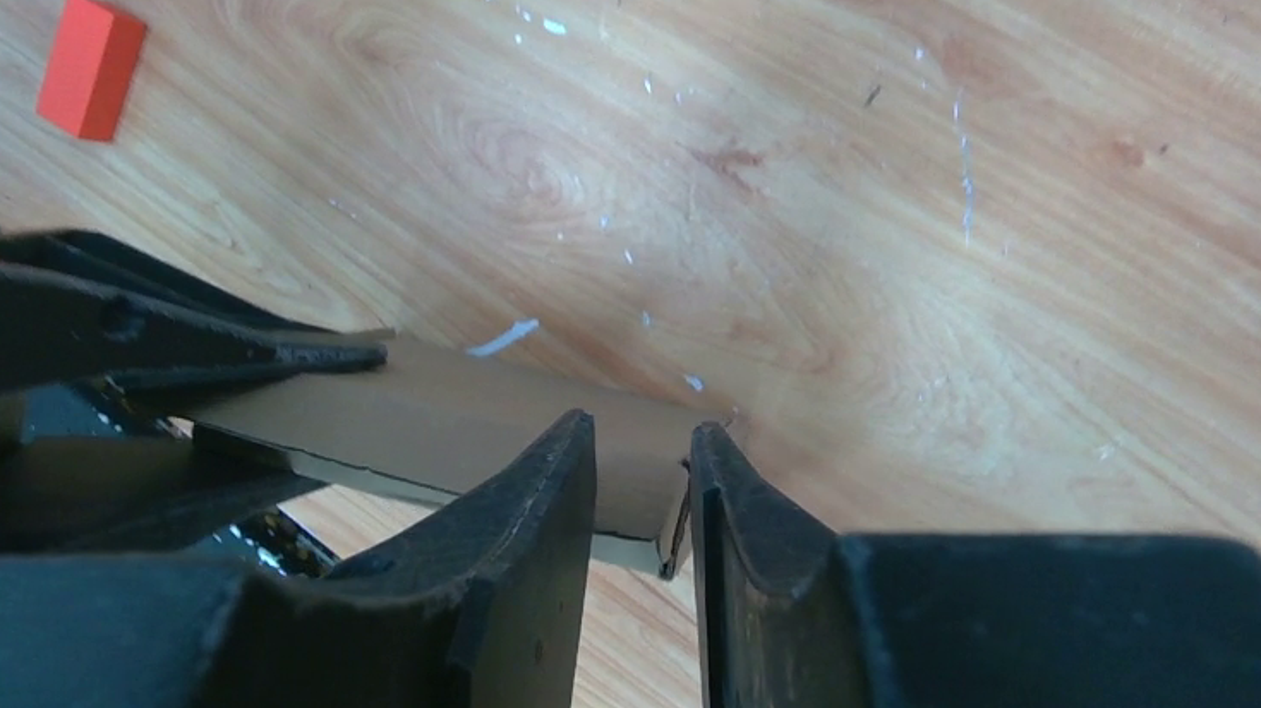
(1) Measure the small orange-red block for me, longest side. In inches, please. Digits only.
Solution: 2.0
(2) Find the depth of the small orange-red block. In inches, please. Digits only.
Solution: 10.8
